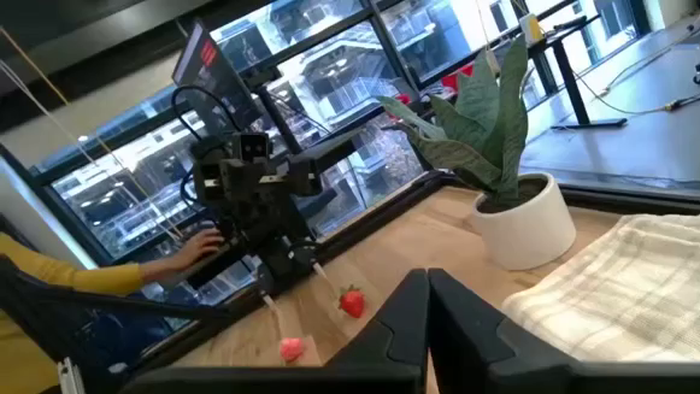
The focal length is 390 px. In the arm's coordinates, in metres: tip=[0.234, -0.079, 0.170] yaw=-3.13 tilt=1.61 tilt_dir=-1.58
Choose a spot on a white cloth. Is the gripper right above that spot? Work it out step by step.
White cloth: pixel (657, 297)
Where the gripper would land: below the image
Gap right in the image ≈ 0.119 m
Gap up in the image ≈ 0.154 m
Image right, in the arm's axes = (cos(yaw), sin(yaw)) = (cos(-3.13), sin(-3.13)) = (-1.000, -0.012)
Image up, in the arm's axes = (-sin(yaw), cos(yaw)) = (0.012, -1.000)
Move = gap right · image right + gap up · image up = 0.119 · (-1.000, -0.012) + 0.154 · (0.012, -1.000) = (-0.117, -0.155) m
Target = tip + move = (0.234, -0.079) + (-0.117, -0.155) = (0.117, -0.234) m
Distance to move = √((-0.117)² + (-0.155)²) = 0.194 m
Lined up (within 0.02 m)? 0.194 ≥ 0.02, so no
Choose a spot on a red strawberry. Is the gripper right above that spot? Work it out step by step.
Red strawberry: pixel (352, 299)
Where the gripper would land: below the image
Gap right in the image ≈ -0.156 m
Gap up in the image ≈ 0.365 m
Image right, in the arm's axes = (cos(yaw), sin(yaw)) = (cos(-3.13), sin(-3.13)) = (-1.000, -0.012)
Image up, in the arm's axes = (-sin(yaw), cos(yaw)) = (0.012, -1.000)
Move = gap right · image right + gap up · image up = -0.156 · (-1.000, -0.012) + 0.365 · (0.012, -1.000) = (0.160, -0.363) m
Target = tip + move = (0.234, -0.079) + (0.160, -0.363) = (0.394, -0.442) m
Distance to move = √(0.160² + (-0.363)²) = 0.397 m
Lined up (within 0.02 m)? 0.397 ≥ 0.02, so no
